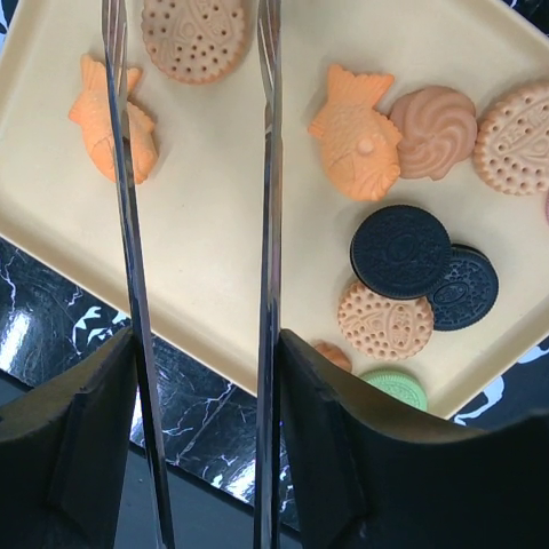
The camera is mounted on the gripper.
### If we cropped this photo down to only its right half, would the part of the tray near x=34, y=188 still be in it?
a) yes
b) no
b)

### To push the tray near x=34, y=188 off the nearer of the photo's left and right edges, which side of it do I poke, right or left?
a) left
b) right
b)

